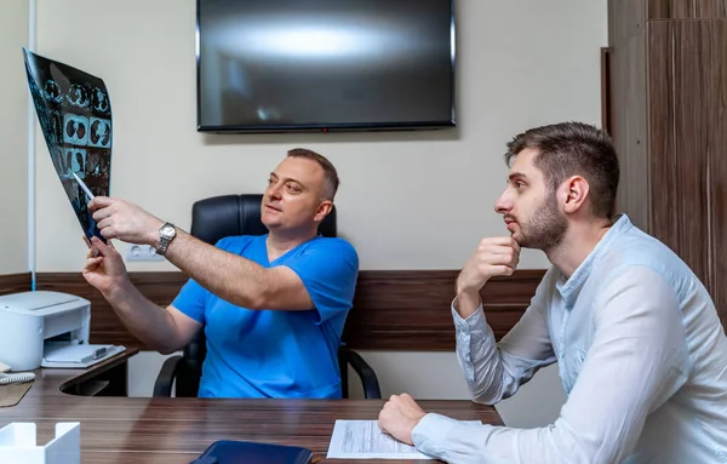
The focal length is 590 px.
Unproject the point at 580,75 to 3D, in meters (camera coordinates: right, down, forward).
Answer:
(0.89, -0.64, 2.44)

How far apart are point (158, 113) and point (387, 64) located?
3.30ft

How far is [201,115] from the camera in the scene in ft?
8.16

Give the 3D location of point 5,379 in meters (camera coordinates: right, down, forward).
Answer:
(-0.95, 0.39, 1.57)

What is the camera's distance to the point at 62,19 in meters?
2.58

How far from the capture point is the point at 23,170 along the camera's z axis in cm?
255

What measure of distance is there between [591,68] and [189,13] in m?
1.71

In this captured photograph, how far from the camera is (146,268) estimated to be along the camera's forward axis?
2543mm

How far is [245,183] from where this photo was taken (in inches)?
99.4

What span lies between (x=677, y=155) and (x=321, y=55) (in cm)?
140

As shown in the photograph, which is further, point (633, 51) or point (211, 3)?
point (211, 3)

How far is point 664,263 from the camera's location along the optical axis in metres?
1.06

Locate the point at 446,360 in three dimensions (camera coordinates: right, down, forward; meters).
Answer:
(0.35, 0.54, 2.49)

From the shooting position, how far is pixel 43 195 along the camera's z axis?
8.55ft

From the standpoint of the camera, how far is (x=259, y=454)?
3.32ft

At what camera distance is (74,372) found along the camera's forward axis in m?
1.72

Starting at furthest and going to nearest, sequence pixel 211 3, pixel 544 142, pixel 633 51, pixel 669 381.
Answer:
1. pixel 211 3
2. pixel 633 51
3. pixel 544 142
4. pixel 669 381

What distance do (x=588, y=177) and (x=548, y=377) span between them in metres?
1.49

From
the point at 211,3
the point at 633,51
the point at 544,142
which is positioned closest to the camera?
the point at 544,142

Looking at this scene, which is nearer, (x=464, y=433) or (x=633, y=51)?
(x=464, y=433)

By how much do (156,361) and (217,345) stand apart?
3.17 feet

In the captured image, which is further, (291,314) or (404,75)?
(404,75)

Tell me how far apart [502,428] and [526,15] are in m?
1.92
